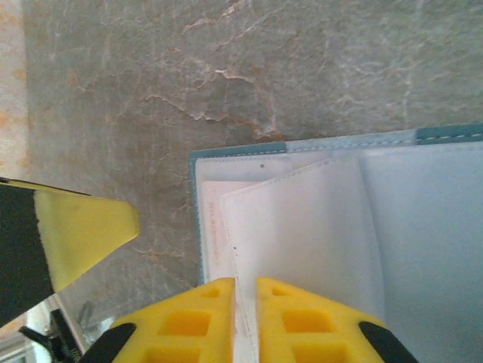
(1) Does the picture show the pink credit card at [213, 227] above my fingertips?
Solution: Yes.
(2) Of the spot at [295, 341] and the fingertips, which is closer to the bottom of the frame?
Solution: The spot at [295, 341] is nearer the bottom of the frame than the fingertips.
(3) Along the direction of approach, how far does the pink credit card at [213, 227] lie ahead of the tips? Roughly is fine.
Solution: About 0.04 m, forward only.
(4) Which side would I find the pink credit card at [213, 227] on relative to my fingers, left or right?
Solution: left
